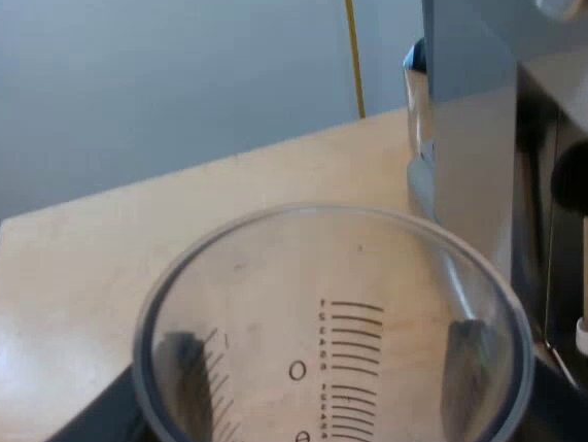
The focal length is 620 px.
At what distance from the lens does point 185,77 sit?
1010mm

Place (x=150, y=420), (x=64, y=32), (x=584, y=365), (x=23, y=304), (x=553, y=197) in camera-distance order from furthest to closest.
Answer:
(x=64, y=32) > (x=23, y=304) > (x=584, y=365) > (x=553, y=197) > (x=150, y=420)

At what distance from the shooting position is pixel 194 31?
3.164 ft

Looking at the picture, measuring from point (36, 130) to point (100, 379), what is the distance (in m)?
0.694

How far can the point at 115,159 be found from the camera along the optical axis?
1.084 metres

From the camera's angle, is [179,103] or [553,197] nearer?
[553,197]

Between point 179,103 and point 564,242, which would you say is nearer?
point 564,242

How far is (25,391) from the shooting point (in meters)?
0.446

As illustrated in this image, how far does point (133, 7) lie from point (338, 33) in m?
0.314

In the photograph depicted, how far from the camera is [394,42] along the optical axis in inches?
40.81

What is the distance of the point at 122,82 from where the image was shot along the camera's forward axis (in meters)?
0.997

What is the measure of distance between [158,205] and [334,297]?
0.464 m

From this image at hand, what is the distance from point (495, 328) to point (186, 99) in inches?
38.72

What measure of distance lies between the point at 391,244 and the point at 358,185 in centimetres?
41.9

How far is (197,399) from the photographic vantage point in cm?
10.9

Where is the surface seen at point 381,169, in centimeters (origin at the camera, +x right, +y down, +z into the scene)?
(7.6, -4.5, 54.1)

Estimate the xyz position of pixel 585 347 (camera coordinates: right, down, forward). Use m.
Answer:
(0.134, 0.058, 0.285)

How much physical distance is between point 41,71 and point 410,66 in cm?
68.5

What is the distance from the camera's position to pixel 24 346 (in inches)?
18.73

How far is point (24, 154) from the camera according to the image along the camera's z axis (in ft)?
3.429

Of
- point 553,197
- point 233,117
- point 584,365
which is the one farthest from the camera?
point 233,117

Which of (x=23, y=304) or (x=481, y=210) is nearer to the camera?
(x=481, y=210)

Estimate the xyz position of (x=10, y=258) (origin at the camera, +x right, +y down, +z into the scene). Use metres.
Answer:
(-0.247, 0.033, 0.555)
